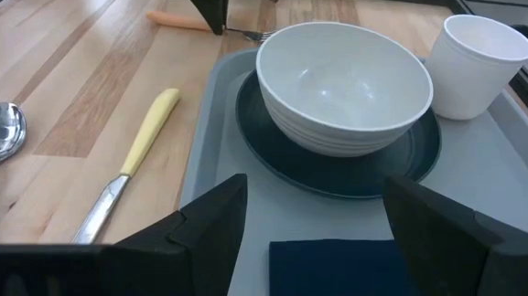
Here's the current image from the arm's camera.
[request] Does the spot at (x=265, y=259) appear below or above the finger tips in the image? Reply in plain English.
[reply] The spot at (x=265, y=259) appears below the finger tips in the image.
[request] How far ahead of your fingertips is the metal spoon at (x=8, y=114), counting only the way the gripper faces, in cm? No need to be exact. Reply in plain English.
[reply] The approach-axis offset between the TCP and the metal spoon at (x=8, y=114) is 15 cm.
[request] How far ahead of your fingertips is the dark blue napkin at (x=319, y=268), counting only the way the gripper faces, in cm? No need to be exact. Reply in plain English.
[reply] The approach-axis offset between the TCP and the dark blue napkin at (x=319, y=268) is 6 cm.
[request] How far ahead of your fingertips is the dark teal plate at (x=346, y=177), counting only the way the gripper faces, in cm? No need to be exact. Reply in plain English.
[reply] The approach-axis offset between the TCP and the dark teal plate at (x=346, y=177) is 13 cm.
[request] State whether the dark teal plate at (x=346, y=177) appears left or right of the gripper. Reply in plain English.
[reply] In the photo, the dark teal plate at (x=346, y=177) is found to the right of the gripper.
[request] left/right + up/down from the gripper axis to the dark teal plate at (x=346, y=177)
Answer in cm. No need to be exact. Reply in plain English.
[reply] The in-plane displacement from the gripper axis to the dark teal plate at (x=346, y=177) amounts to 4 cm to the right and 7 cm down.
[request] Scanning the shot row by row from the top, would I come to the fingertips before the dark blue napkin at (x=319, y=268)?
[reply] Yes.
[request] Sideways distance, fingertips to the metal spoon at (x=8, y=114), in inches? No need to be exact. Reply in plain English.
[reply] The left/right displacement of the metal spoon at (x=8, y=114) relative to the tool tip is 10 in to the left.
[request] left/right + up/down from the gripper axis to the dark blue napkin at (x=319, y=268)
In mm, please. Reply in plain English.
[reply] In the end effector's frame, pointing the fingers straight at the dark blue napkin at (x=319, y=268) calls for a shift of 12 mm to the right and 104 mm down.
